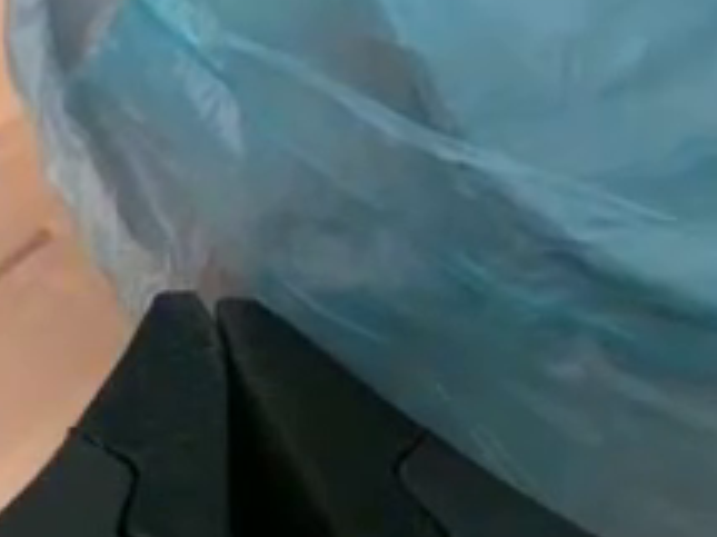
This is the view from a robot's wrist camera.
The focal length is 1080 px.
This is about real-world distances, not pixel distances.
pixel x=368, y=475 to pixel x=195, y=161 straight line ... 2.0 in
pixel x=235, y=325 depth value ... 3.8 in
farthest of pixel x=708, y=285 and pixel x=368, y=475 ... Pixel x=708, y=285
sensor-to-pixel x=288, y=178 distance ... 4.2 in
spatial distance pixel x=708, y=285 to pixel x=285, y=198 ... 1.5 in
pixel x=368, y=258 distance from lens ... 4.1 in
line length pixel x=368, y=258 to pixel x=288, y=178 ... 0.4 in
